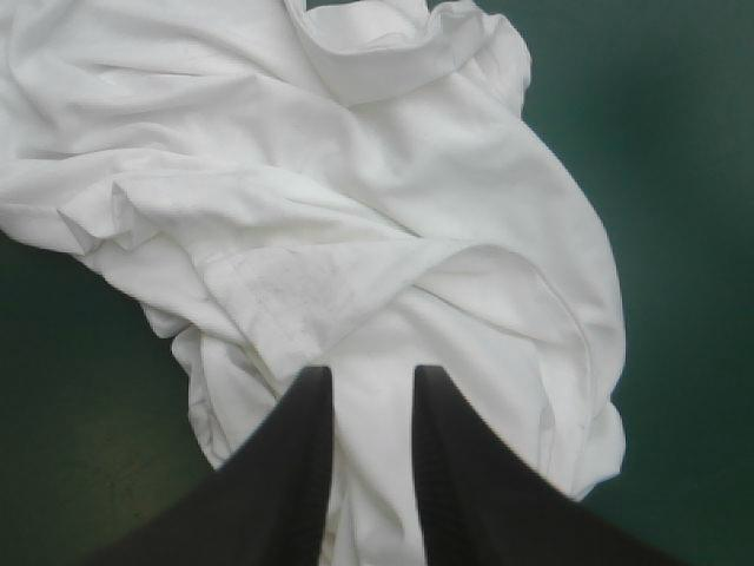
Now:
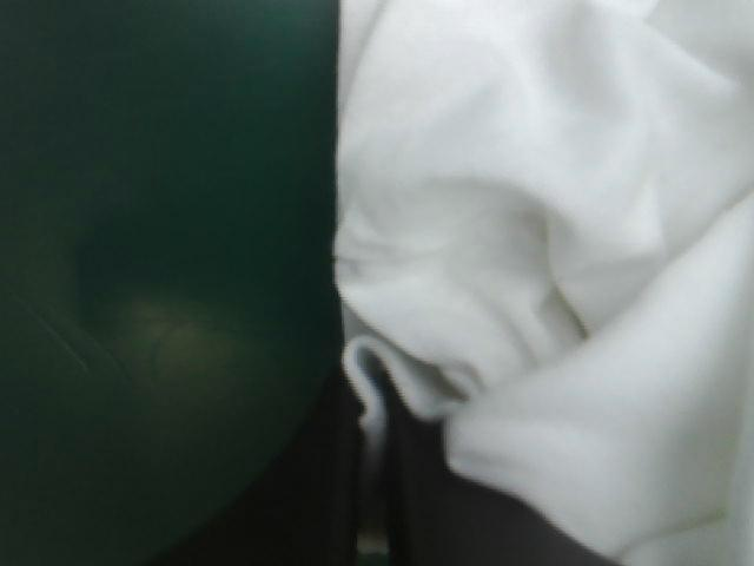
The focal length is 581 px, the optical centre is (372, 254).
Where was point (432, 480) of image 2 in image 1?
on the gripper
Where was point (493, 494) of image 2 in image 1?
on the gripper
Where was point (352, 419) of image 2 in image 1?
on the gripper
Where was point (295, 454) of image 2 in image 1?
on the gripper
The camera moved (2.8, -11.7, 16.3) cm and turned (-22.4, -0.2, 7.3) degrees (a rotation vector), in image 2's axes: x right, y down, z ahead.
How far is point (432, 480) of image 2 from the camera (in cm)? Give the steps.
Same point in image 1: it moves with the camera, so can't triangulate
Estimated depth ≈ 7.6 cm
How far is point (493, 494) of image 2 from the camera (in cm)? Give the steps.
Same point in image 1: it moves with the camera, so can't triangulate
Estimated depth ≈ 7.3 cm
